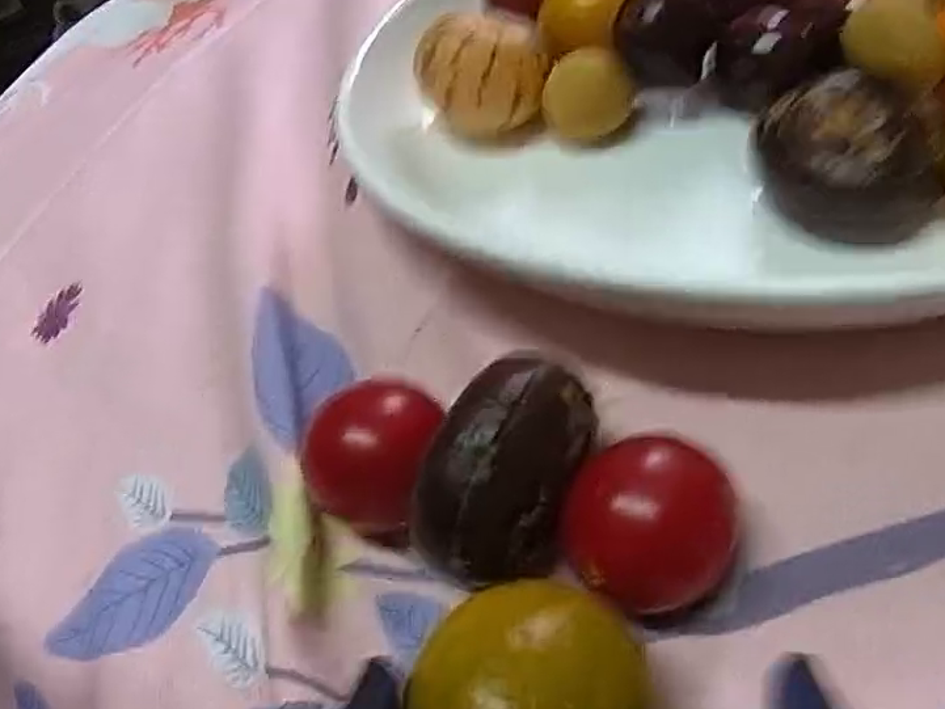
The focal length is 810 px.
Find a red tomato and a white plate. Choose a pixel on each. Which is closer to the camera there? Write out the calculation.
Red tomato: at (649, 527), depth ≈ 13.0 cm
White plate: at (655, 226), depth ≈ 19.3 cm
Depths: 13.0 < 19.3
Closer: red tomato
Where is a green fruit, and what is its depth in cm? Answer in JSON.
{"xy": [532, 687], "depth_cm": 10.7}
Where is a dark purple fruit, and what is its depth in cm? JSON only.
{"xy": [663, 24], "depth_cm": 19.5}
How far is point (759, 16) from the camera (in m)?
0.197
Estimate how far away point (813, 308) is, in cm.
13.9
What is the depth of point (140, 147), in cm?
29.6
